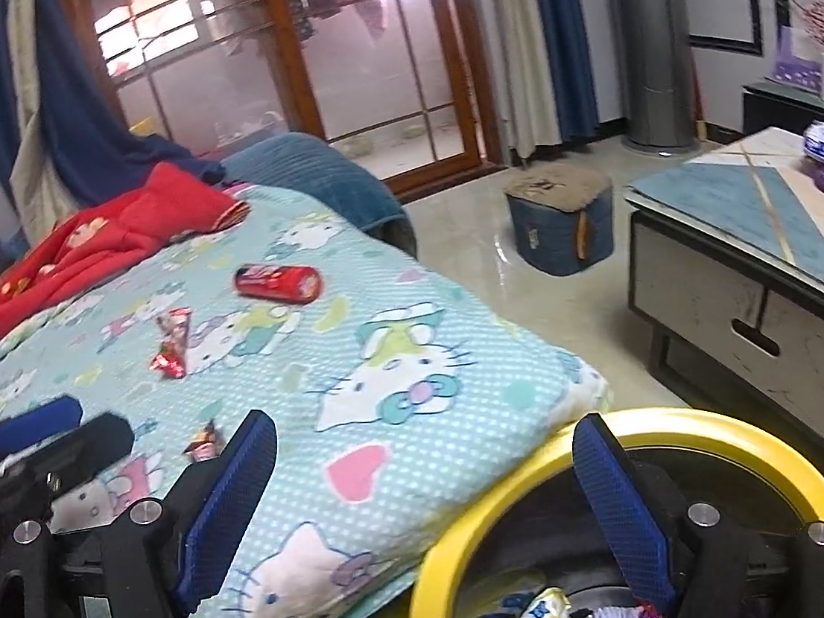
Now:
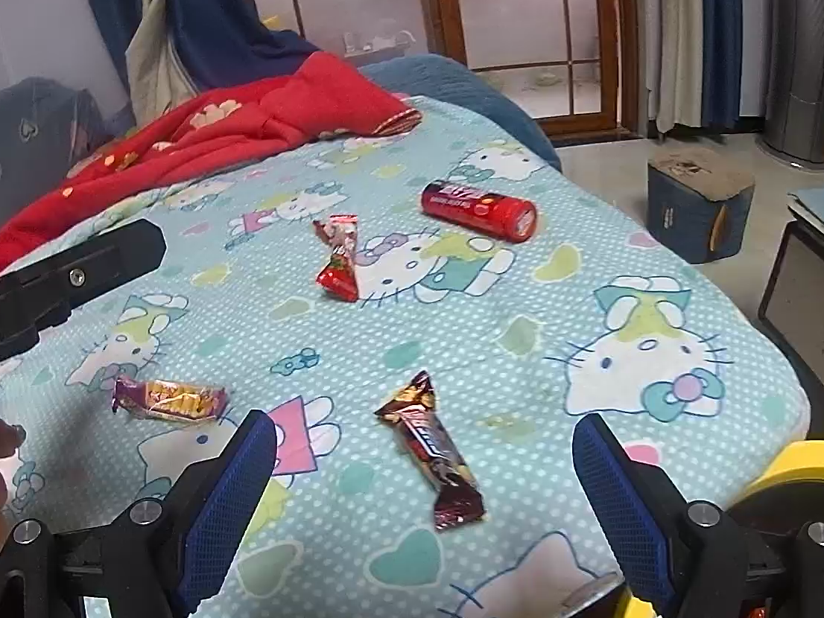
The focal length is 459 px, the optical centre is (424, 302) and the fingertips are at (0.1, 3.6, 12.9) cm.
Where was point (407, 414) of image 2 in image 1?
[200, 451]
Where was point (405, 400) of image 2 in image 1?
[199, 441]
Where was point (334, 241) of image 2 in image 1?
[168, 332]
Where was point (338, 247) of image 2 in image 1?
[167, 336]
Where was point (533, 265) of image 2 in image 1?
[315, 320]
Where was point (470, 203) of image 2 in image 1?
[265, 279]
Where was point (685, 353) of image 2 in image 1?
[425, 364]
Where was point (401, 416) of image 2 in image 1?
[196, 453]
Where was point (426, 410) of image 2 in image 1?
[212, 445]
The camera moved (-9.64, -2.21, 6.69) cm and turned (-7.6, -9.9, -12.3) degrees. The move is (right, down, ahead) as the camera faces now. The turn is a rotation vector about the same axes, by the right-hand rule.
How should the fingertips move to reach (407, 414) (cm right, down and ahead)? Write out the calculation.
Same point in image 1: (200, 451)
Lens distortion: too large to triangulate
Estimated depth ~ 20.5 cm
Right of the camera = (x - centre x) * depth / focal length = (407 - 424) * 20.5 / 459 = -0.8 cm
Down from the camera = (y - centre y) * depth / focal length = (414 - 302) * 20.5 / 459 = 5.0 cm
Offset = (right, down, depth) - fingertips = (-0.8, 5.0, 20.5) - (0.1, 3.6, 12.9) = (-0.9, 1.4, 7.6) cm
Is that point where the fingertips would close? no
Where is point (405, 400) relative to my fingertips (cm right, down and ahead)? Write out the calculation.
Same point in image 1: (199, 441)
Lens distortion: too large to triangulate
Estimated depth ~ 21.2 cm
Right of the camera = (x - centre x) * depth / focal length = (405 - 424) * 21.2 / 459 = -0.9 cm
Down from the camera = (y - centre y) * depth / focal length = (400 - 302) * 21.2 / 459 = 4.5 cm
Offset = (right, down, depth) - fingertips = (-0.9, 4.5, 21.2) - (0.1, 3.6, 12.9) = (-1.0, 0.9, 8.3) cm
Is that point where the fingertips would close? no
